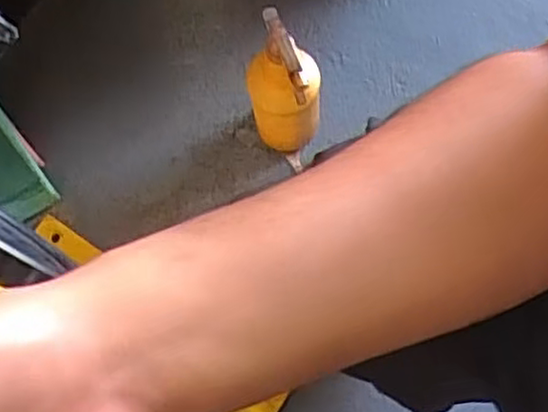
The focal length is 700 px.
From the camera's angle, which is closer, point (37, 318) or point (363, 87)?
point (37, 318)

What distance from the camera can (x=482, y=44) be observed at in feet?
3.406

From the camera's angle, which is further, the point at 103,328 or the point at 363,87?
the point at 363,87

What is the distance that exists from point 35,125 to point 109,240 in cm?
17.6

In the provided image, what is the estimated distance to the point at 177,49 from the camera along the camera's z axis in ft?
3.122

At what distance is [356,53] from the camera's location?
98.2 cm

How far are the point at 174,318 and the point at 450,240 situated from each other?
0.106 meters

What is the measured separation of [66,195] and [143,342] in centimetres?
77.5

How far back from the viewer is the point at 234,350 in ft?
0.759

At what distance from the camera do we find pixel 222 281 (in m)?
0.231

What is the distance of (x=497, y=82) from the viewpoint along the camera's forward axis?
0.922 ft

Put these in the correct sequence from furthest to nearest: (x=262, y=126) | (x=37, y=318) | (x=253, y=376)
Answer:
1. (x=262, y=126)
2. (x=253, y=376)
3. (x=37, y=318)

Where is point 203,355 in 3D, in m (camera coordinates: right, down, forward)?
(-0.023, 0.048, 0.228)

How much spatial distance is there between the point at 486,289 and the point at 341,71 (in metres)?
0.748

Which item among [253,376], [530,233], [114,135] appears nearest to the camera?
[253,376]

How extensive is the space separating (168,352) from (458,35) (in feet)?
2.961

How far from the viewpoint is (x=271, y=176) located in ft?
3.150

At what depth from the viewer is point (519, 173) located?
0.261m

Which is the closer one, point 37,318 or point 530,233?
point 37,318

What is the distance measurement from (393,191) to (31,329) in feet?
0.431

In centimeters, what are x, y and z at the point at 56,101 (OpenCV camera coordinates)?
(-27.9, -13.5, 90.4)

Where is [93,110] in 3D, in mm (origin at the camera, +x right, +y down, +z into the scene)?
(-238, -127, 926)

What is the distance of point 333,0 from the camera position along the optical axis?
0.998m
